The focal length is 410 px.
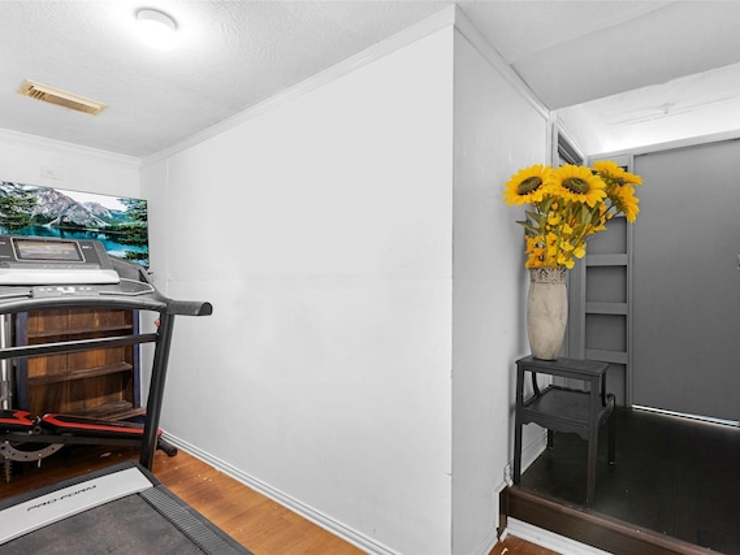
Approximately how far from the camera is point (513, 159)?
223cm

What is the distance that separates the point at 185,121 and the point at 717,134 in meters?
4.01

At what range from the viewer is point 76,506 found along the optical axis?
1.81m

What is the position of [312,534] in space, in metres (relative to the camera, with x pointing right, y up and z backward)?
(-0.30, -1.36, -2.17)

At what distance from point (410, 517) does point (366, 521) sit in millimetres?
286

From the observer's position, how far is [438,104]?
68.7 inches

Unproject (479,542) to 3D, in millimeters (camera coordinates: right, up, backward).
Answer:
(516, -1249, -1912)

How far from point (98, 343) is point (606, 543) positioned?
244cm

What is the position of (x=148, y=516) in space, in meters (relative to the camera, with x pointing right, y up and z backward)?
(-0.95, -1.03, -1.77)

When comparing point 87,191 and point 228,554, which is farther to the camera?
point 87,191

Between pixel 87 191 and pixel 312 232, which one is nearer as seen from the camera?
pixel 312 232

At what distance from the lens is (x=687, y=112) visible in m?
3.32

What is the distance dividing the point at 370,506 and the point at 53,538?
4.26 feet

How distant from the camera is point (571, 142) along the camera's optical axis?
3.14 m

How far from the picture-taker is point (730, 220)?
10.2 feet

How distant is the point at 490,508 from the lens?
2027mm

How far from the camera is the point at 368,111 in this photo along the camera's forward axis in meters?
2.01

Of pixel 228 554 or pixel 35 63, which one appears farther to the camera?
pixel 35 63

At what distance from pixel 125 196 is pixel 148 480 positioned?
8.55 ft

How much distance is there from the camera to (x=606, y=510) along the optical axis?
6.29 ft

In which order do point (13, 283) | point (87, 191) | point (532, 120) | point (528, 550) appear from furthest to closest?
point (87, 191) → point (532, 120) → point (528, 550) → point (13, 283)

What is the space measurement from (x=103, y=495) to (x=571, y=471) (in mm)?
2401

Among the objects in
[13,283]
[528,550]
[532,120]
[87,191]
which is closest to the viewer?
[13,283]
